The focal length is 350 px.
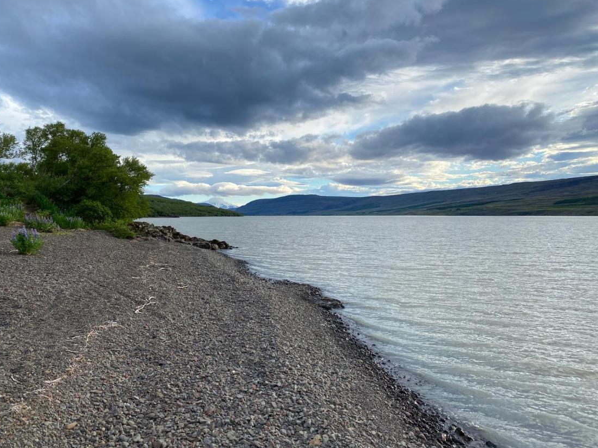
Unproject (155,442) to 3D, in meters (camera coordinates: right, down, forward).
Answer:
(-2.15, 3.28, 5.31)

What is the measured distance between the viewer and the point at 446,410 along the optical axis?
28.4ft

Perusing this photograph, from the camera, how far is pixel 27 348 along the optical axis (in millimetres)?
7804

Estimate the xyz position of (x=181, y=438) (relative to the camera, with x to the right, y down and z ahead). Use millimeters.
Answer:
(-1827, 3343, 5529)

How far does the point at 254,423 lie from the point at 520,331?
12.8m

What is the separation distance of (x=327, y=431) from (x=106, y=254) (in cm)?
1966

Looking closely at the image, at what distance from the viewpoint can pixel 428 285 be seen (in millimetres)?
23085

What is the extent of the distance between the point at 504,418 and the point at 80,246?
23.2m

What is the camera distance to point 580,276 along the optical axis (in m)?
26.9

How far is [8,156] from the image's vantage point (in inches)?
2362

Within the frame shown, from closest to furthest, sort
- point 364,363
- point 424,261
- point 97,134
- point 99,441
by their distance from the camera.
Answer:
point 99,441, point 364,363, point 424,261, point 97,134

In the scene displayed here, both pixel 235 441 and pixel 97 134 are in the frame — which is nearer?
pixel 235 441

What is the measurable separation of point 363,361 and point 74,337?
26.3 feet

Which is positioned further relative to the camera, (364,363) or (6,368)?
(364,363)

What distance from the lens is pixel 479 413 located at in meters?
8.65

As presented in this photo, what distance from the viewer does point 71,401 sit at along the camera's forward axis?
6.13m

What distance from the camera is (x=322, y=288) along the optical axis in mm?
22420

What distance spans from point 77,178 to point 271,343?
36.9 meters

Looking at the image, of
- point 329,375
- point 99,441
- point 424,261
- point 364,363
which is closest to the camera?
point 99,441

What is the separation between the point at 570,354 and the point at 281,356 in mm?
10029

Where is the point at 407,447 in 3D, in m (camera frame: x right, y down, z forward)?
(2.01, 4.17, 6.72)

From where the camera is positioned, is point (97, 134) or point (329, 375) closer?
point (329, 375)

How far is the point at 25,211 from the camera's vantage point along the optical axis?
30.3 metres
